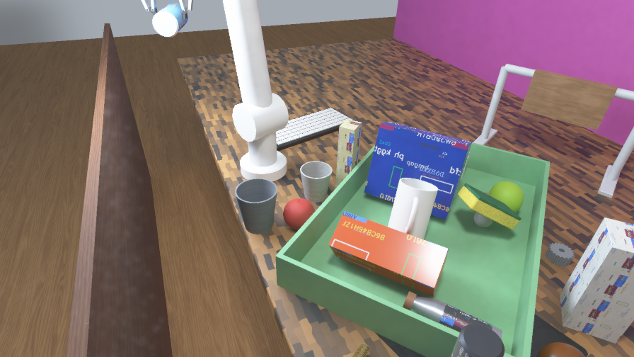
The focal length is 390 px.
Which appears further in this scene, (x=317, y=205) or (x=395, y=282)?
(x=317, y=205)

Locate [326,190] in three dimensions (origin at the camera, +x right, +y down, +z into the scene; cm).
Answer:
(2.2, 2.9, 90.5)

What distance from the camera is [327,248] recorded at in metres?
0.780

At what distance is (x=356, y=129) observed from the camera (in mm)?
856

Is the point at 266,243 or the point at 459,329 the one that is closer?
the point at 459,329

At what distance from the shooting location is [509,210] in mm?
792

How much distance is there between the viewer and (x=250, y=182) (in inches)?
32.25

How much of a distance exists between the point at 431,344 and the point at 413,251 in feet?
0.488

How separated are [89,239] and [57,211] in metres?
1.525

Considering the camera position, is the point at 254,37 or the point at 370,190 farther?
the point at 370,190

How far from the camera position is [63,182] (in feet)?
6.530

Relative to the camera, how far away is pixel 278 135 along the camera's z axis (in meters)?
1.143

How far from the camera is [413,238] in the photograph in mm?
668

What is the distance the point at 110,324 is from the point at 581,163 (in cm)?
119.5

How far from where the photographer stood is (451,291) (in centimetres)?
69.9

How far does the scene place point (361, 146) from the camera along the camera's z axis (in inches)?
44.64

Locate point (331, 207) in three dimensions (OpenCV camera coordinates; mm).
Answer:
(31, 62, 815)

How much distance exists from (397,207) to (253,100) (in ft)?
1.307

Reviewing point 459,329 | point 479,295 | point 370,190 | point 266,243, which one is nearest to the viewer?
point 459,329

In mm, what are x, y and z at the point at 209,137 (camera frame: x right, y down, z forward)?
(-323, -125, 1161)

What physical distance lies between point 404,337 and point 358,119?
0.817m

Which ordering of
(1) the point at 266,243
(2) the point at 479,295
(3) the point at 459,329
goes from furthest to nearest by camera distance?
(1) the point at 266,243 → (2) the point at 479,295 → (3) the point at 459,329

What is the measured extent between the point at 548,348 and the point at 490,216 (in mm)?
271
